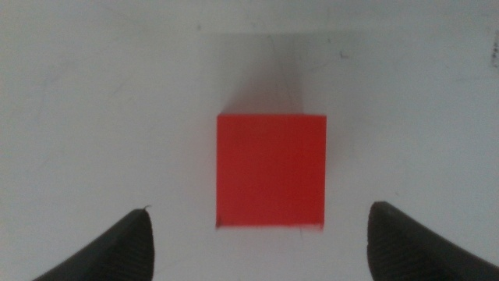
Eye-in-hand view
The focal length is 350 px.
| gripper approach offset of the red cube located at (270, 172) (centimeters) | 3.5 |
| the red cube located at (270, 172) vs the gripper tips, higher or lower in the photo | higher |
